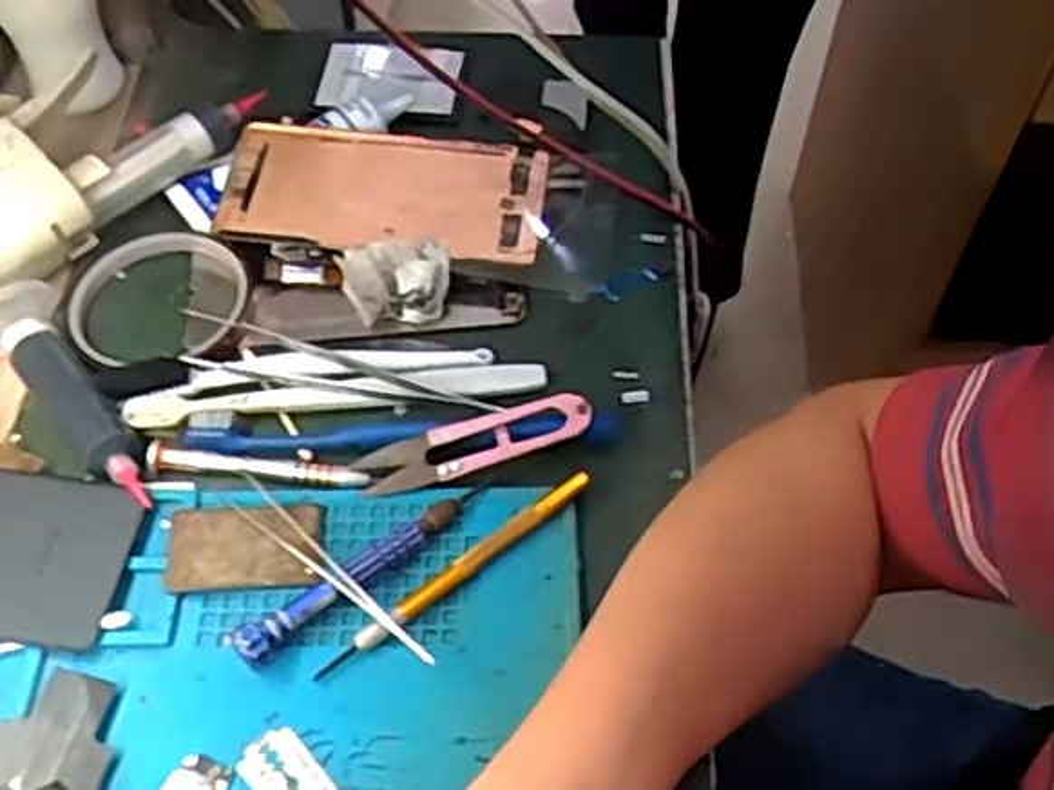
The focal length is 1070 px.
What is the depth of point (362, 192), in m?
0.537
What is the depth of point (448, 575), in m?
0.427
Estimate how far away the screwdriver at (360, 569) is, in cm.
43.1
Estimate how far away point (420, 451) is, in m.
0.452
